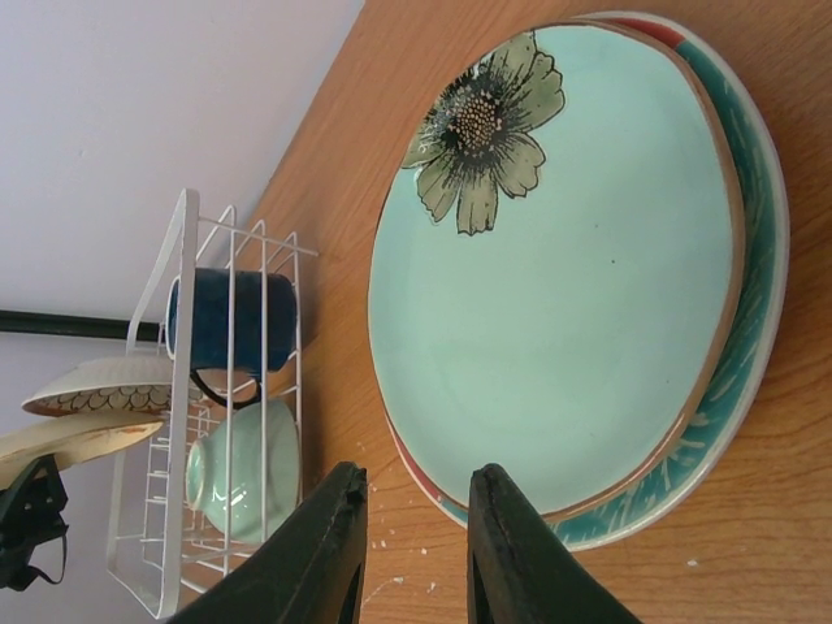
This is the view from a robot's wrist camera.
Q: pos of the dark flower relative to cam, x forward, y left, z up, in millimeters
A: (246, -28, 79)
